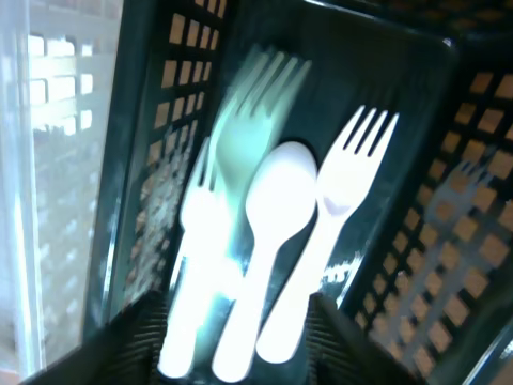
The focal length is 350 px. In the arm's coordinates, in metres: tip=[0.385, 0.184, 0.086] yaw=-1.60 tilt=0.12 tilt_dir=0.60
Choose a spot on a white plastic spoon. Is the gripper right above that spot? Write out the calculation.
White plastic spoon: pixel (281, 197)
Spot straight below the gripper: (247, 207)
Gap right in the image ≈ 0.017 m
Gap up in the image ≈ 0.005 m
Image right, in the arm's axes = (cos(yaw), sin(yaw)) = (cos(-1.60), sin(-1.60)) = (-0.029, -1.000)
Image up, in the arm's axes = (-sin(yaw), cos(yaw)) = (1.000, -0.029)
Move = gap right * image right + gap up * image up = 0.017 * (-0.029, -1.000) + 0.005 * (1.000, -0.029) = (0.005, -0.017) m
Goal = tip + move = (0.385, 0.184) + (0.005, -0.017) = (0.390, 0.167) m
Distance to move = sqrt(0.005^2 + (-0.017)^2) = 0.018 m
Lined up (within 0.02 m)? 0.018 < 0.02, so yes
